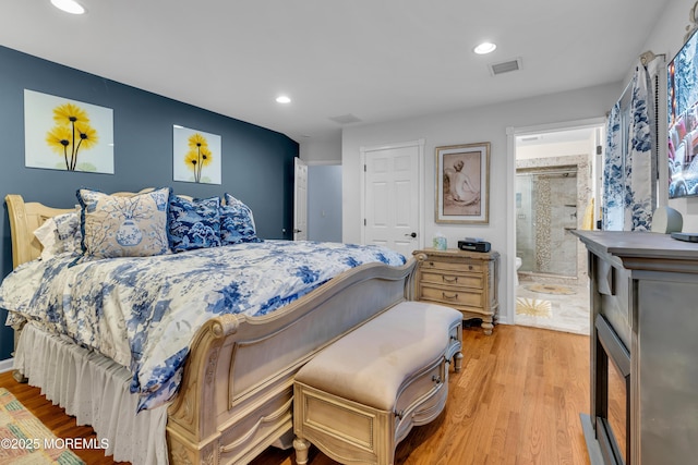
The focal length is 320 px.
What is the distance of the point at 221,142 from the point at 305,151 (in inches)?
64.5

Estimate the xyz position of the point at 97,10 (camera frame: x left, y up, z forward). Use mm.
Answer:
(1525, 1350, 1972)

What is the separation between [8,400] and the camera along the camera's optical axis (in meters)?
2.06

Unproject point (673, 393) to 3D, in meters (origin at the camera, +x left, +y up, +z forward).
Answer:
(-0.83, -0.41, 0.83)

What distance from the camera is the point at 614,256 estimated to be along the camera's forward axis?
2.84ft

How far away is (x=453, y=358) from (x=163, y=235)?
2263mm

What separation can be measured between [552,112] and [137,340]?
392cm

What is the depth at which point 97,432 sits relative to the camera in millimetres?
1661

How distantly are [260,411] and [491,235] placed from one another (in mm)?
3079

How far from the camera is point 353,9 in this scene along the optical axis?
1980mm

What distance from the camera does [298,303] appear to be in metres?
1.52

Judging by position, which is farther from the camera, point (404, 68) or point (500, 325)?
point (500, 325)

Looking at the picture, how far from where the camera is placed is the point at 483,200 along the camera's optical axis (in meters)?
3.67

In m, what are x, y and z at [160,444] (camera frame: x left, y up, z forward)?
(0.75, -0.84, 1.29)

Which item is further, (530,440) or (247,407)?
(530,440)

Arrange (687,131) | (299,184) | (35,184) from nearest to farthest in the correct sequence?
(687,131)
(35,184)
(299,184)

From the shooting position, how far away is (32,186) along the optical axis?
8.36ft

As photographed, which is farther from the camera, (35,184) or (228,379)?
(35,184)

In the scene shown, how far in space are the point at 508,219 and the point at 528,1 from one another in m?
2.15

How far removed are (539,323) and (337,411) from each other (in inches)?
118

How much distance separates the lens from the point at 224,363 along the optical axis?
1.24 meters

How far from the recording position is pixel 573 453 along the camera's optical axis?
1.58m

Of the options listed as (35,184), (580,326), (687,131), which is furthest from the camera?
(580,326)
